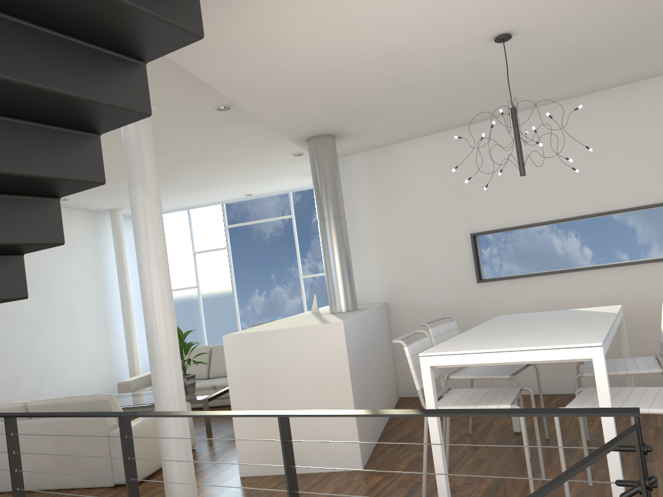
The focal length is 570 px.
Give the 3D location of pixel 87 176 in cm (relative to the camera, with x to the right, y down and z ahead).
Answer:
(-79, -28, 185)

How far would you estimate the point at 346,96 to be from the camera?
3.54m

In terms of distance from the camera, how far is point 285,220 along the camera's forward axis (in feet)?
26.3

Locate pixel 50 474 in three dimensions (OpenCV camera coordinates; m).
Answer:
(-1.78, 1.34, 3.65)

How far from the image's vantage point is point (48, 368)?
6.30 metres

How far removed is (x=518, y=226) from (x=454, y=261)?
0.59 metres

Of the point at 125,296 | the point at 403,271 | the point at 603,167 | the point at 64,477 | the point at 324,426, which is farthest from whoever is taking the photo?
the point at 125,296

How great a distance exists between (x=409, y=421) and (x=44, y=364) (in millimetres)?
4240

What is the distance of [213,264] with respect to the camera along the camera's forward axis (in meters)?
8.26

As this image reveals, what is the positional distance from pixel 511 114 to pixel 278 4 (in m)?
1.31

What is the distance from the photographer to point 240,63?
2818mm

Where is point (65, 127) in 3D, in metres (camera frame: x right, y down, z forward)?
(-0.83, -0.42, 1.79)

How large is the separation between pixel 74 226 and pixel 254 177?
7.76 ft

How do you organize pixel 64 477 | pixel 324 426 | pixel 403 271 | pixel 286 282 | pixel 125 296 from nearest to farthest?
pixel 324 426, pixel 64 477, pixel 403 271, pixel 125 296, pixel 286 282

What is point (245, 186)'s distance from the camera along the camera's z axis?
7119 millimetres

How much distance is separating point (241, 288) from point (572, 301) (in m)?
4.93

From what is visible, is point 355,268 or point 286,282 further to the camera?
point 286,282

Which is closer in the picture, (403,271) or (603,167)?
(603,167)

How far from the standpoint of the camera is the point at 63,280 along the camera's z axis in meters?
6.73

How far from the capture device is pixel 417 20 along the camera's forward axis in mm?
2604

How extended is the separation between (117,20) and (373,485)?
244 cm

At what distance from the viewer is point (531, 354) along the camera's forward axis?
217cm

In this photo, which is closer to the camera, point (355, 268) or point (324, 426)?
point (324, 426)
